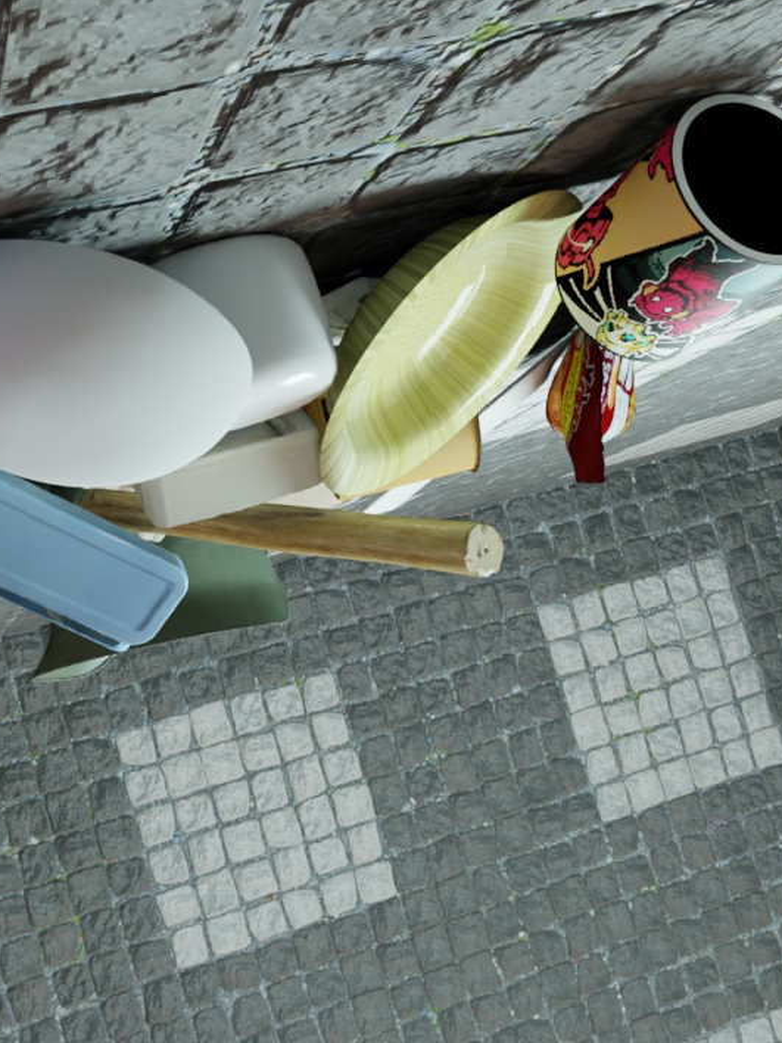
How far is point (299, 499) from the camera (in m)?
0.893
